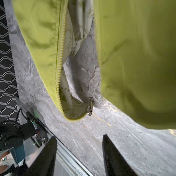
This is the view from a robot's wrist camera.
I need to line up with the slider located at <90, 106>. How far sideways (inches)?
=> right 1.0
How far ahead, along the approach direction, is the slider located at <90, 106> from the gripper fingers (inches)?
=> 3.9
